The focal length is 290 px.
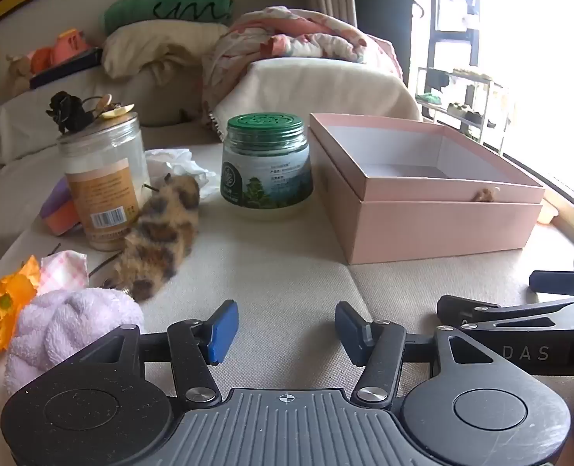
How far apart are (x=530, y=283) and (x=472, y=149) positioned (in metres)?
0.190

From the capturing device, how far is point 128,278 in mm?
171

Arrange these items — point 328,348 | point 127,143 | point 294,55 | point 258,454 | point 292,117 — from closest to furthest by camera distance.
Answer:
point 258,454, point 328,348, point 127,143, point 292,117, point 294,55

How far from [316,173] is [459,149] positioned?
0.205 metres

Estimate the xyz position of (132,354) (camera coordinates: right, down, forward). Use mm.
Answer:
(-45, 35, 71)

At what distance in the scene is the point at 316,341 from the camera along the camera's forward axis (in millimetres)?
159

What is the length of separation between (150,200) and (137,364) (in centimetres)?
17.9

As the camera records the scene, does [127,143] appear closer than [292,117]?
Yes

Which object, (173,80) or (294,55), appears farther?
(173,80)

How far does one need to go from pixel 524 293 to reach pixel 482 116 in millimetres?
2136

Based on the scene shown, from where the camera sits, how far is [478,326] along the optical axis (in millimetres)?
99

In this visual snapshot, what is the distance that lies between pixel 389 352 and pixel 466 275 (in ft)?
0.554

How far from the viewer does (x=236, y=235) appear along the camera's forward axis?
9.53 inches

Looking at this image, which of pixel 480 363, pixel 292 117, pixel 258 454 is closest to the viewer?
pixel 258 454

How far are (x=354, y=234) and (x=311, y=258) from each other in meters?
0.039

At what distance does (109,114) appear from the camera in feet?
0.634

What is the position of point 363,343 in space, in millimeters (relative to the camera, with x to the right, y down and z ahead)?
(26, 37, 91)

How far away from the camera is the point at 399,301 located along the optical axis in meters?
0.182

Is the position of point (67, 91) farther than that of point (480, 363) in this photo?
Yes

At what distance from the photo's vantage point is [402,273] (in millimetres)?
205

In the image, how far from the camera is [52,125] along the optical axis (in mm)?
806

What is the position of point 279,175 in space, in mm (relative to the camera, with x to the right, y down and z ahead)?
(-6, -47, 237)

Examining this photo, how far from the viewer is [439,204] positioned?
0.624 ft
